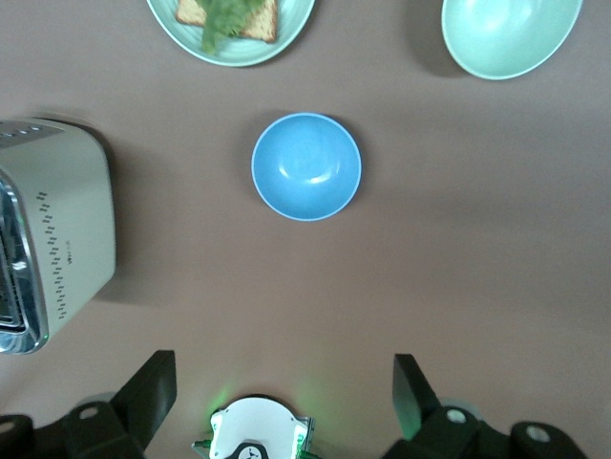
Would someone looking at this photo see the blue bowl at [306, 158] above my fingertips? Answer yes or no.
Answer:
Yes.
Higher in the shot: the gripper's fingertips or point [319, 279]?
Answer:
Point [319, 279].
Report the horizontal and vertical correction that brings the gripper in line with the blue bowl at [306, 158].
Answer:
Right: 8 millimetres, up: 132 millimetres.
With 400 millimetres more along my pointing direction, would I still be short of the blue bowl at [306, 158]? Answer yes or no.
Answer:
No.
